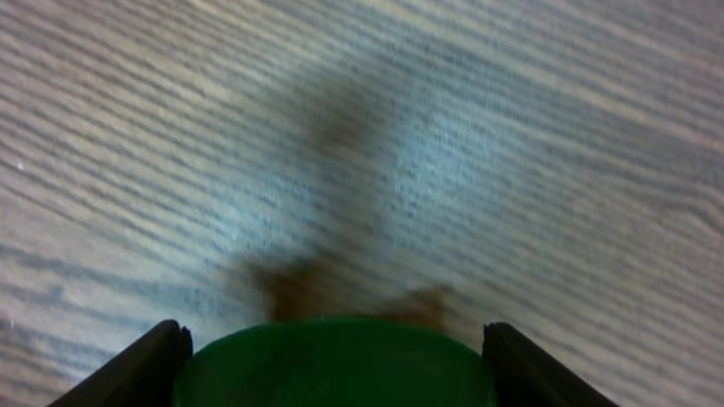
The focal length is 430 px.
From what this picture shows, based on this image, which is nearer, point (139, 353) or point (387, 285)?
point (139, 353)

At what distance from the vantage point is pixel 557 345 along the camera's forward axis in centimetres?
13.0

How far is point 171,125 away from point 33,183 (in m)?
0.043

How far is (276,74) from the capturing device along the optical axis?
0.121 m

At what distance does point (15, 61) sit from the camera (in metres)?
0.117

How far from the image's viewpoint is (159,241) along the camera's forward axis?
0.400 ft

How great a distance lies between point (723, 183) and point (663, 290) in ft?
0.118

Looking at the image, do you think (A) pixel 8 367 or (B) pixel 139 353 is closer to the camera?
(B) pixel 139 353

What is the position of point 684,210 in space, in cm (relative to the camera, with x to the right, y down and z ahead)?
(9.5, 0.2, 12.9)

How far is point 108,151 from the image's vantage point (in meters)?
0.120

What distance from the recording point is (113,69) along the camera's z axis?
118 mm

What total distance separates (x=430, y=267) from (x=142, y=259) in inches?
3.27

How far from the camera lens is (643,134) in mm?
127

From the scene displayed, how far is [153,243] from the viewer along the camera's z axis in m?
0.122

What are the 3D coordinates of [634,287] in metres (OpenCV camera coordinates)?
(0.080, 0.025, 0.130)

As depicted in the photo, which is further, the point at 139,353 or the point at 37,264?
the point at 37,264

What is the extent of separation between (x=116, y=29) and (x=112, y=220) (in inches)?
2.15

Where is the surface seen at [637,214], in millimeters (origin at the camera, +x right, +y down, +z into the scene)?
(81, 3, 128)

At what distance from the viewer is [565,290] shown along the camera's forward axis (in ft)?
0.422

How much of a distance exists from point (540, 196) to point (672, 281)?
0.047 metres

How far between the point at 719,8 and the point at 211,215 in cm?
15.9
